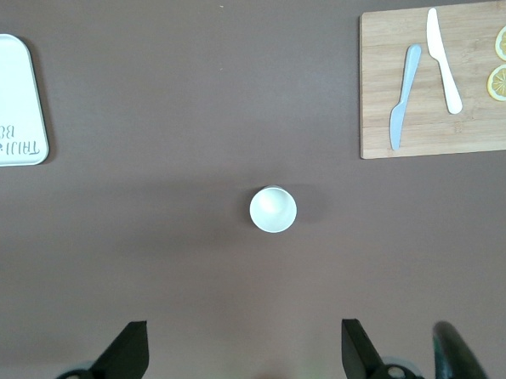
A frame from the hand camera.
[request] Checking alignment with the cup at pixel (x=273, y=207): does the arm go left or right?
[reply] Right.
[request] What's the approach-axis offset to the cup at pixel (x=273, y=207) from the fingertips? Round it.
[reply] ~44 cm.
